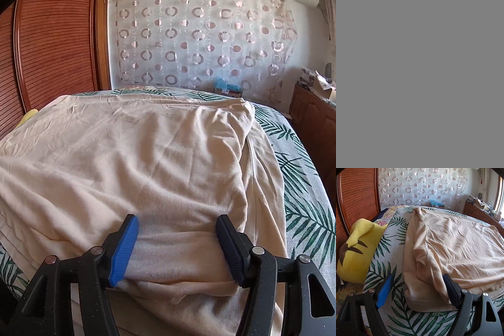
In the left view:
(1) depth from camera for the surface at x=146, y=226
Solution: Measured from the camera, the surface at x=146, y=226 is 0.111 m away.
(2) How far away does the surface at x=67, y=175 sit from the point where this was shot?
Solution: Relative to the camera, the surface at x=67, y=175 sits at a depth of 0.144 m.
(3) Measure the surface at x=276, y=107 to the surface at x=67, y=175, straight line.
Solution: Measured in 3D, the distance from the surface at x=276, y=107 to the surface at x=67, y=175 is 2.337 m.
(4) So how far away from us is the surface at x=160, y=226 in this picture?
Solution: The distance between the camera and the surface at x=160, y=226 comes out to 0.111 m.
